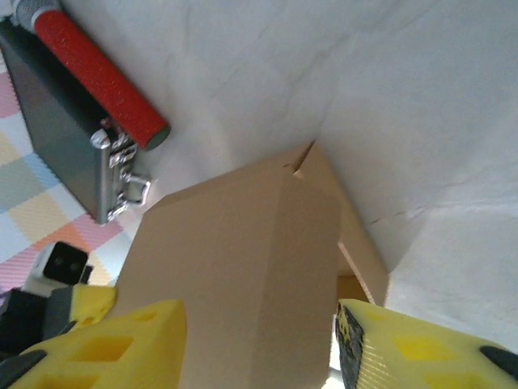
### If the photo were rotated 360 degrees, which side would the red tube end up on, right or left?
left

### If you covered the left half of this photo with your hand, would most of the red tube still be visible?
no

